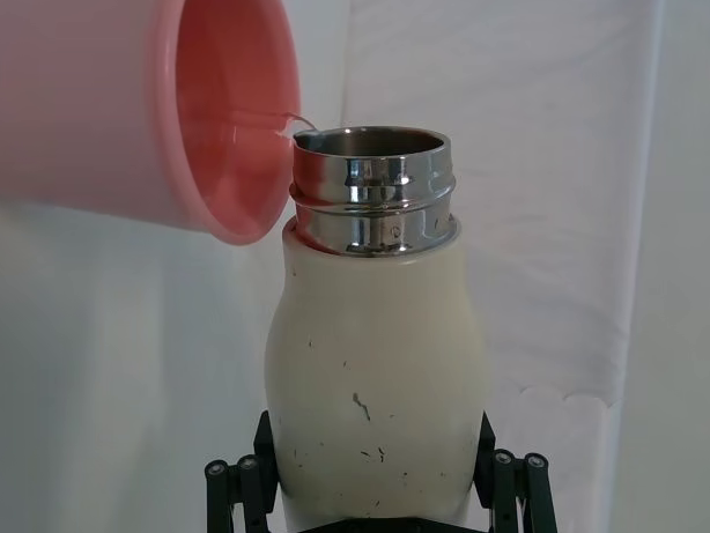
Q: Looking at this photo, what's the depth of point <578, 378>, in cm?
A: 41.5 centimetres
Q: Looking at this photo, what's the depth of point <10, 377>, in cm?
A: 14.1 centimetres
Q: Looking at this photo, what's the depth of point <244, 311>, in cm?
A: 30.2 centimetres
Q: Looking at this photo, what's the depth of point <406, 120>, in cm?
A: 46.1 centimetres
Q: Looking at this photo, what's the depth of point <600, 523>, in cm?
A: 41.6 centimetres
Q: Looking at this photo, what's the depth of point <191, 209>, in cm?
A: 9.3 centimetres
